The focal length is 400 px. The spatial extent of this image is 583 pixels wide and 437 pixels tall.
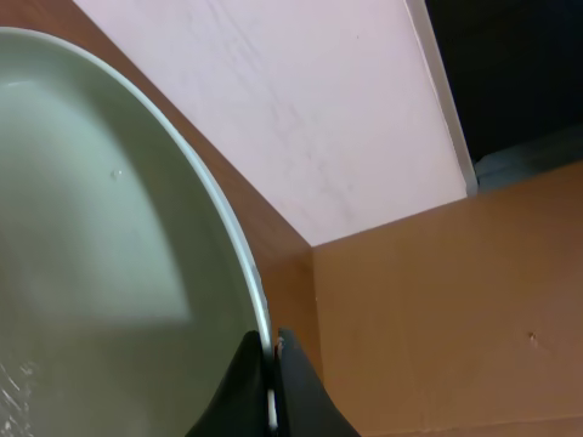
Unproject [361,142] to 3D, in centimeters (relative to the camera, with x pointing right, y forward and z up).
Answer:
(12.2, 71.0, 13.5)

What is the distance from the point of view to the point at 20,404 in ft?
0.446

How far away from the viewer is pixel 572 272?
2.272ft

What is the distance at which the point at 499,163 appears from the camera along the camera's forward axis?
788mm

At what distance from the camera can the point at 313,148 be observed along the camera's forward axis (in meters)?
0.712

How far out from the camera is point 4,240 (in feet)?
0.418

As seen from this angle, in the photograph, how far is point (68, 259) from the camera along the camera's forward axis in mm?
123

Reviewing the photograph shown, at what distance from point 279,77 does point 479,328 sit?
546 millimetres

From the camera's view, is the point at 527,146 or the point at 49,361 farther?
the point at 527,146

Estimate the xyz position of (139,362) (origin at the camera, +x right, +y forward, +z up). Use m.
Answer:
(-0.049, 0.124, -0.047)

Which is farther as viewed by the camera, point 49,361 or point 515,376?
point 515,376

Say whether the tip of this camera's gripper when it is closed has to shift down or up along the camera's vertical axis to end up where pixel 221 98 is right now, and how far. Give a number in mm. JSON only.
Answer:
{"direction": "up", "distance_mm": 223}

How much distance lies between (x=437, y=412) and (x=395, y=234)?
35.2cm

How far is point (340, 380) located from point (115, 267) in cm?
74.2

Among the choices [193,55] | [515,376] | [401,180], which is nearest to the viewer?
[193,55]

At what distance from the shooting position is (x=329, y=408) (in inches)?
2.39

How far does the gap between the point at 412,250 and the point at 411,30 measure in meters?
0.445

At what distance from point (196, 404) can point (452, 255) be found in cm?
76.5

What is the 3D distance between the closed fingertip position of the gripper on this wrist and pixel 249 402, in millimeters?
33

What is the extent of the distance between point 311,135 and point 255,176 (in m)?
0.141

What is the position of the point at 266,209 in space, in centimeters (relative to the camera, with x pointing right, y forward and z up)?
(-5.2, 80.5, 1.9)

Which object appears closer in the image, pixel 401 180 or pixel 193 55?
pixel 193 55

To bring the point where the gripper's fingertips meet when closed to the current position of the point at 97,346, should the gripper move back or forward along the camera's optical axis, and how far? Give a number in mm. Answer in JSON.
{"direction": "forward", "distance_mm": 32}

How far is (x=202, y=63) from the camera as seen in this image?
56.1 centimetres

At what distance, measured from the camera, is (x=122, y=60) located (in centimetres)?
52.7

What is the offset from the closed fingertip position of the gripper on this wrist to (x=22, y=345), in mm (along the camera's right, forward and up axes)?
(-88, 38, -11)

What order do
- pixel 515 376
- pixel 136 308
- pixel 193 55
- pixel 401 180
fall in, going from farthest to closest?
pixel 401 180 → pixel 515 376 → pixel 193 55 → pixel 136 308
